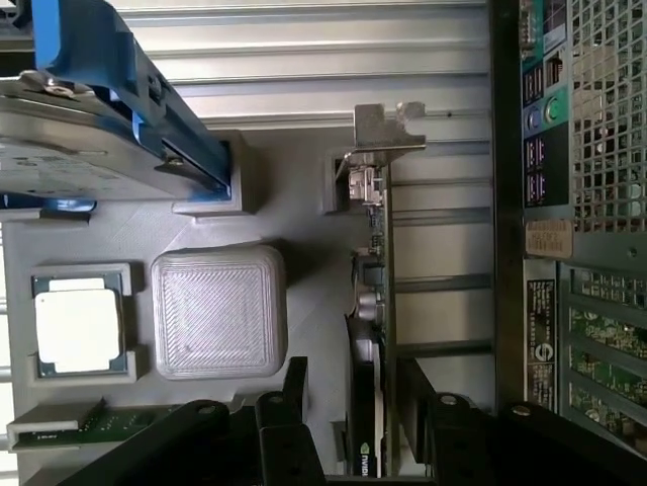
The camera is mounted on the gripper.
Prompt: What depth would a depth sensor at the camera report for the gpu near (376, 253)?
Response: 16.2 centimetres

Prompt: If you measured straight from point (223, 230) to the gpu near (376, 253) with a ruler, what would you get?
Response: 9.9 centimetres

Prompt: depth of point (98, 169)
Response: 13.5 centimetres

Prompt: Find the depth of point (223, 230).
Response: 22.3 centimetres

